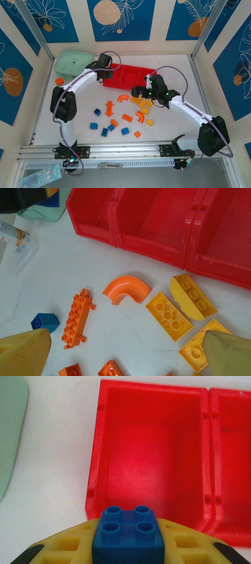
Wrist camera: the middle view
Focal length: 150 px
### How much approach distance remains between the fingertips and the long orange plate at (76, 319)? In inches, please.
6.3

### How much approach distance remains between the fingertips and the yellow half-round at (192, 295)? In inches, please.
4.1

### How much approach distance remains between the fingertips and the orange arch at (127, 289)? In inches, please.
6.2

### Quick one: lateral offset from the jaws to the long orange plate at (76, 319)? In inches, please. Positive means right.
-3.7

